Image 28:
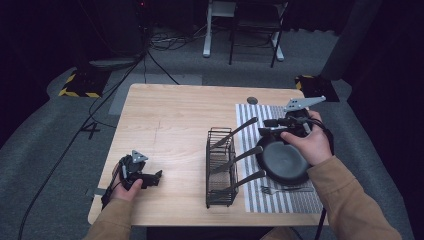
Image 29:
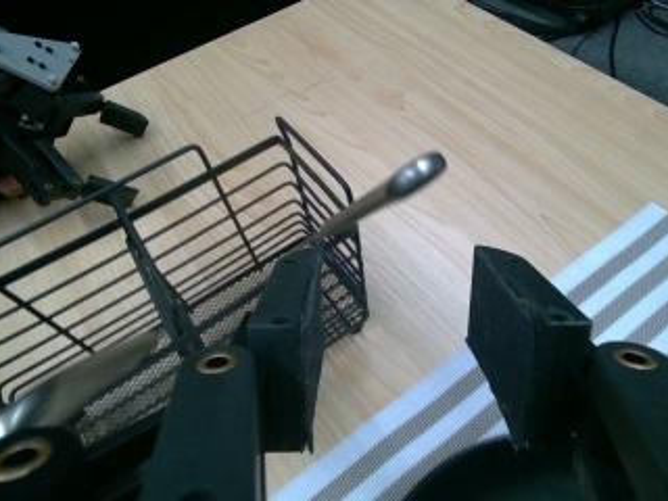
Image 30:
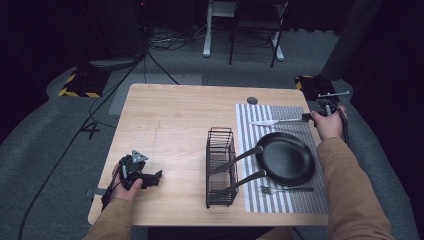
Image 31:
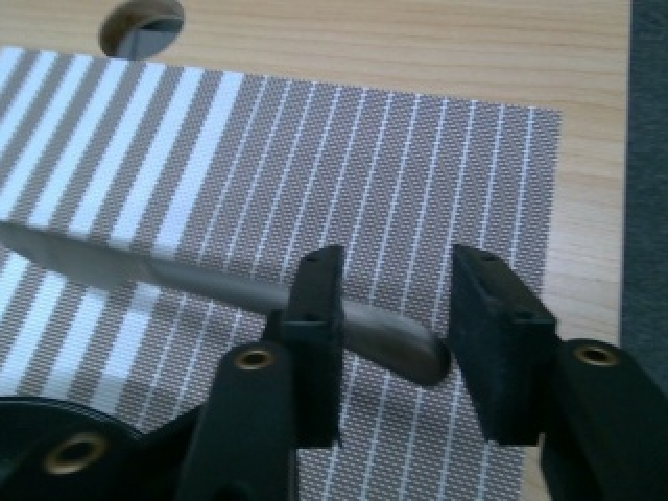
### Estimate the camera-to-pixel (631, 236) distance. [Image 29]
About 32.6 cm from the camera.

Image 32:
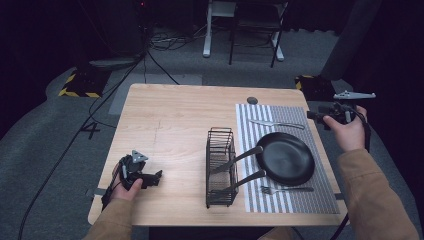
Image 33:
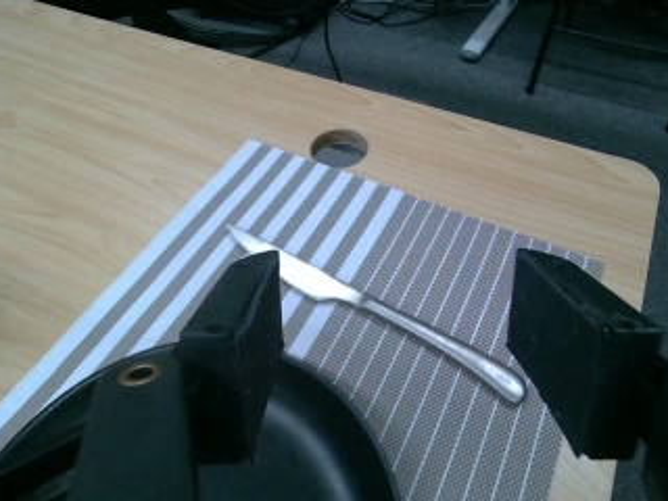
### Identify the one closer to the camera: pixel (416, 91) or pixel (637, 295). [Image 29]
Looks like pixel (637, 295).

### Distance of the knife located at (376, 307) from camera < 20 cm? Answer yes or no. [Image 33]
No.

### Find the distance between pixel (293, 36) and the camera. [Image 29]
Maybe 53.3 cm.

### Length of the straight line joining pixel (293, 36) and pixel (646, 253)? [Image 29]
Looks like 43.2 cm.

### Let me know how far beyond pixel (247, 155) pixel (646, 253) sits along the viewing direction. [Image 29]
7.3 cm, approximately.

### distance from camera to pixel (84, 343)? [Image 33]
29.8 cm, roughly.

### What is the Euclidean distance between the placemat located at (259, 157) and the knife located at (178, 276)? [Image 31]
roughly 6.7 cm

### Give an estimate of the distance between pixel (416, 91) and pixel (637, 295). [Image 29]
That's roughly 27.4 cm.

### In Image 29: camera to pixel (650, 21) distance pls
I'd say 150.1 cm.

